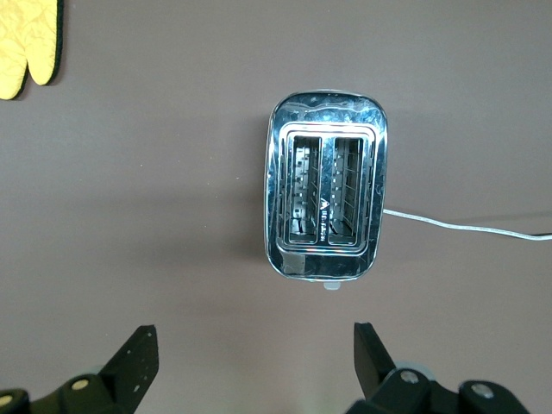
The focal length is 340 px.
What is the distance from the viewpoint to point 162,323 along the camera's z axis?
2.169 ft

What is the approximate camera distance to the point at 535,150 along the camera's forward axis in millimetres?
585

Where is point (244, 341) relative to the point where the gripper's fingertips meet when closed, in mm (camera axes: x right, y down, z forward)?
(-56, 207, 500)

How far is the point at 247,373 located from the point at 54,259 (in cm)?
44.1

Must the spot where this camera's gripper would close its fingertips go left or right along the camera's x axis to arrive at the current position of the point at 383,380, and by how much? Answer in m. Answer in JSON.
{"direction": "right", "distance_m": 0.046}

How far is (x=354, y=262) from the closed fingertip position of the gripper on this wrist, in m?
0.303

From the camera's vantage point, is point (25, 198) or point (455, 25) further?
point (25, 198)

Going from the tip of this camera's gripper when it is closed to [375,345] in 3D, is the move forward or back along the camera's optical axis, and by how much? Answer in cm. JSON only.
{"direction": "back", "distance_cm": 3.9}

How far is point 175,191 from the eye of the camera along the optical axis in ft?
2.017

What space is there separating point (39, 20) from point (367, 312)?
78.0 centimetres

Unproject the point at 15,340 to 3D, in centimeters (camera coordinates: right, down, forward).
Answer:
(-53.4, 26.9, 67.4)

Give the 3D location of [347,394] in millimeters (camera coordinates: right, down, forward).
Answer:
(141, 381, 677)

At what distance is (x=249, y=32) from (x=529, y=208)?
1.935ft

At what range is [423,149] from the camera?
0.591m

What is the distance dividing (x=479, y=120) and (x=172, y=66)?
0.545 m

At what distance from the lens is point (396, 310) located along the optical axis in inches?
25.32

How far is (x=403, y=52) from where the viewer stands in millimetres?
565

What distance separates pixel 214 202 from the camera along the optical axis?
0.617 m

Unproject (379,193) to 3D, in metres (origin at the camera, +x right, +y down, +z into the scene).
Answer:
(0.132, -0.019, 0.434)

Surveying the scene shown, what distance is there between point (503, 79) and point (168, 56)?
57.9cm

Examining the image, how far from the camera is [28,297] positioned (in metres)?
0.657

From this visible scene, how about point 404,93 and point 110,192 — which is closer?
point 404,93

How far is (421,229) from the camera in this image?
2.019 feet

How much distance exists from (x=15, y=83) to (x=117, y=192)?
251 mm
